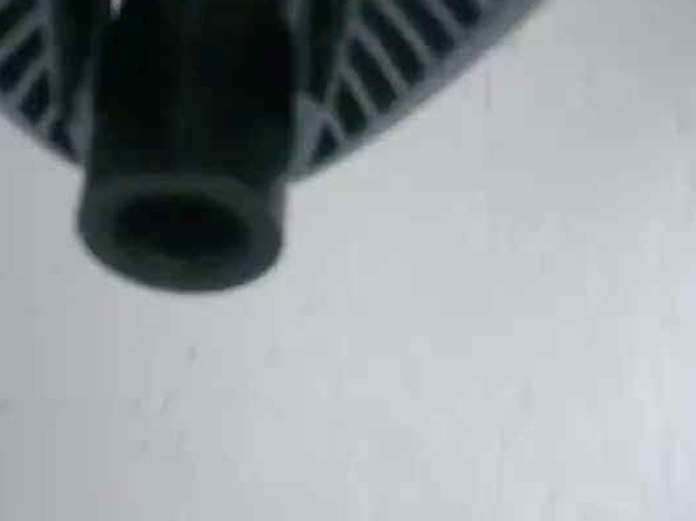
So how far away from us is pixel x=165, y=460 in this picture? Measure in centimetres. about 24.7 centimeters
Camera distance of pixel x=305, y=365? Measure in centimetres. about 26.1 centimeters
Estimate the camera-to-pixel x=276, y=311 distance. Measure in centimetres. about 26.4 centimeters
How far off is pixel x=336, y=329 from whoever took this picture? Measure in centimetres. about 26.5 centimeters
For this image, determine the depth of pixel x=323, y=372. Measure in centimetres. about 26.1 centimeters
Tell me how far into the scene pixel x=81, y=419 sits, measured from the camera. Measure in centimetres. about 24.7 centimeters
